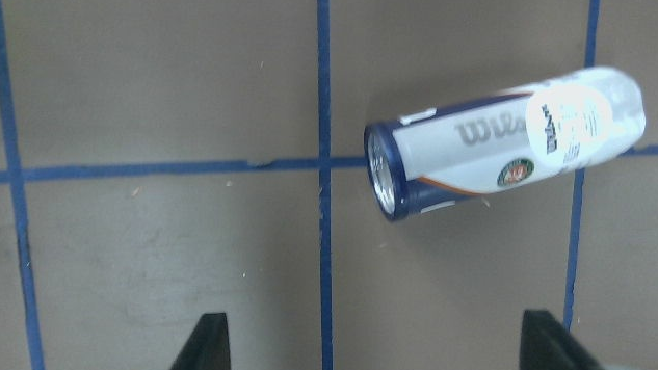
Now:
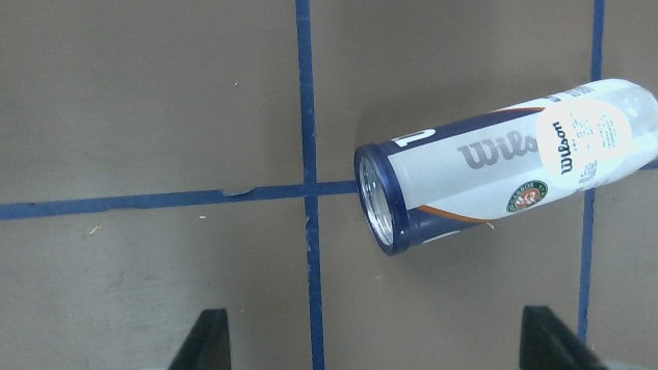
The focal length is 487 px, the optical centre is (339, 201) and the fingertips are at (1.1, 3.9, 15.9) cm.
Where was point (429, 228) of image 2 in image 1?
[427, 198]
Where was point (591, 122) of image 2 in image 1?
[576, 106]
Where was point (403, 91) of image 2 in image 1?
[410, 75]
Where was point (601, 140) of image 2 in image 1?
[584, 124]
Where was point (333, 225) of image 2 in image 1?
[343, 195]
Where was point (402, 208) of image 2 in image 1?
[403, 178]
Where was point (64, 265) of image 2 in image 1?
[110, 222]
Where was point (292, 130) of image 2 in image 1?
[310, 108]
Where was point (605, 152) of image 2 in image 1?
[587, 134]
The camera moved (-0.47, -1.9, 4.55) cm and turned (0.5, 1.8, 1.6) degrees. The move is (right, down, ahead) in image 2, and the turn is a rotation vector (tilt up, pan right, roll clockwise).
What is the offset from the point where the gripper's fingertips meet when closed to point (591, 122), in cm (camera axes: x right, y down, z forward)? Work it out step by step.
In image 1: (576, 106)
Lens distortion: small
With the camera's turn undone = (576, 106) rotated by (-0.5, -1.8, -1.6) degrees = (554, 105)
Disparity in x = 554 - 591 = -37 px
Pixels from centre = 554 - 339 = 215 px
Depth = (focal length * move right - pixels from centre * move ahead) / disparity = (487 * (-0.47) - 215 * 4.55) / (-37) = (-228.89 - 978.25) / (-37) = -1207.14 / (-37) = 32.6 cm
Right of the camera = (x - centre x) * depth / focal length = (591 - 339) * 32.6 / 487 = 16.9 cm
Down from the camera = (y - centre y) * depth / focal length = (122 - 201) * 32.6 / 487 = -5.3 cm
From the fingertips = (right, down, depth) - fingertips = (16.9, -5.3, 32.6) - (1.1, 3.9, 15.9) = (15.8, -9.2, 16.7) cm
Between the fingers? no
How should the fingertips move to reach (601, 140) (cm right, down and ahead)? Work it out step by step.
In image 1: (584, 124)
Lens distortion: small
With the camera's turn undone = (584, 124) rotated by (-0.5, -1.8, -1.6) degrees = (563, 123)
Disparity in x = 563 - 601 = -38 px
Pixels from centre = 563 - 339 = 224 px
Depth = (focal length * move right - pixels from centre * move ahead) / disparity = (487 * (-0.47) - 224 * 4.55) / (-38) = (-228.89 - 1019.2) / (-38) = -1248.09 / (-38) = 32.8 cm
Right of the camera = (x - centre x) * depth / focal length = (601 - 339) * 32.8 / 487 = 17.6 cm
Down from the camera = (y - centre y) * depth / focal length = (140 - 201) * 32.8 / 487 = -4.1 cm
From the fingertips = (right, down, depth) - fingertips = (17.6, -4.1, 32.8) - (1.1, 3.9, 15.9) = (16.5, -8.0, 16.9) cm
Between the fingers? no
